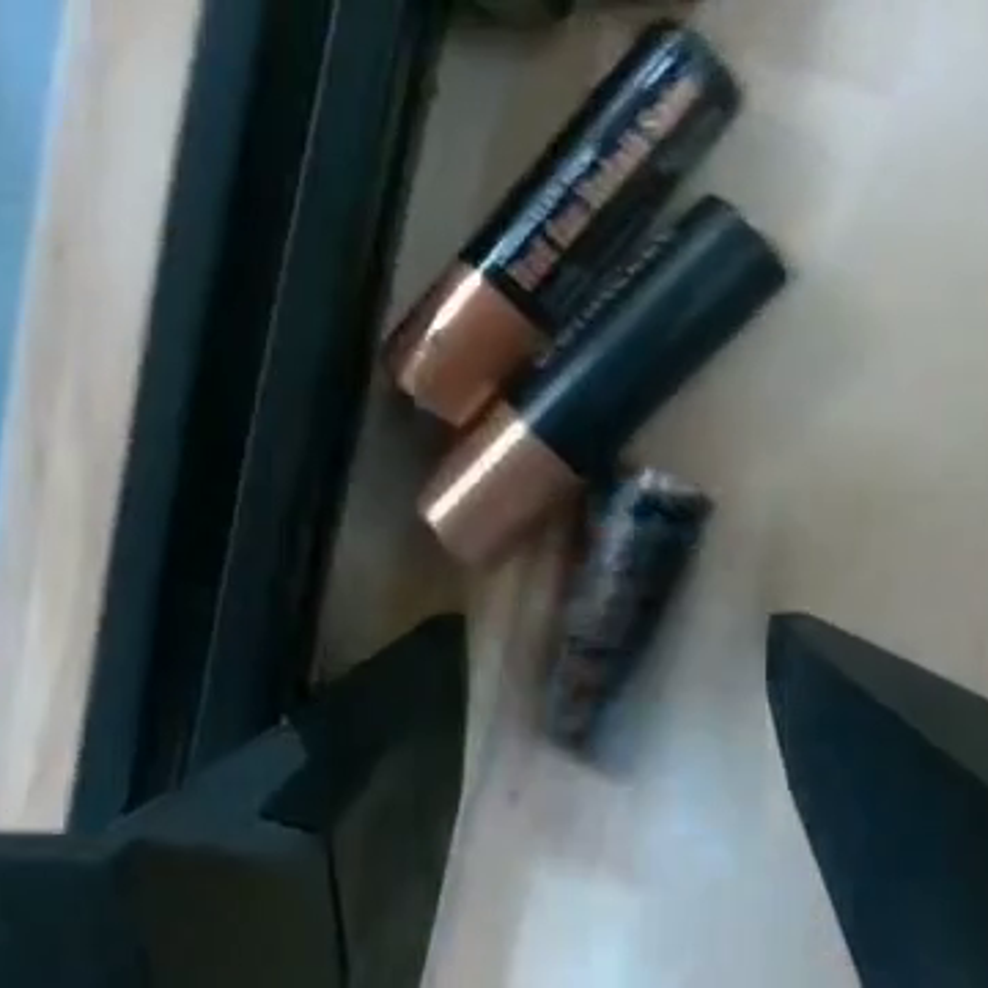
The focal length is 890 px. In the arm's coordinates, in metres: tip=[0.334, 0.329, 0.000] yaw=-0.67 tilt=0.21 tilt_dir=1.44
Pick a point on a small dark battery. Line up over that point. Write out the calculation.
Small dark battery: pixel (610, 594)
Spot straight below the gripper: (634, 656)
Error right in the image ≈ -0.003 m
Error up in the image ≈ 0.009 m
Image right, in the arm's axes = (cos(yaw), sin(yaw)) = (cos(-0.67), sin(-0.67)) = (0.784, -0.621)
Image up, in the arm's axes = (-sin(yaw), cos(yaw)) = (0.621, 0.784)
Move = error right * image right + error up * image up = -0.003 * (0.784, -0.621) + 0.009 * (0.621, 0.784) = (0.003, 0.009) m
Goal = tip + move = (0.334, 0.329) + (0.003, 0.009) = (0.337, 0.338) m
Distance to move = sqrt(0.003^2 + 0.009^2) = 0.009 m
Lined up before the move (within 0.02 m)? 0.009 < 0.02, so yes
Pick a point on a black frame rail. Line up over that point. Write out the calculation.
Black frame rail: pixel (275, 358)
Spot straight below the gripper: (634, 656)
Error right in the image ≈ -0.039 m
Error up in the image ≈ 0.036 m
Image right, in the arm's axes = (cos(yaw), sin(yaw)) = (cos(-0.67), sin(-0.67)) = (0.784, -0.621)
Image up, in the arm's axes = (-sin(yaw), cos(yaw)) = (0.621, 0.784)
Move = error right * image right + error up * image up = -0.039 * (0.784, -0.621) + 0.036 * (0.621, 0.784) = (-0.008, 0.052) m
Goal = tip + move = (0.334, 0.329) + (-0.008, 0.052) = (0.326, 0.381) m
Distance to move = sqrt((-0.008)^2 + 0.052^2) = 0.053 m
Lined up before the move (within 0.02 m)? 0.053 >= 0.02, so no
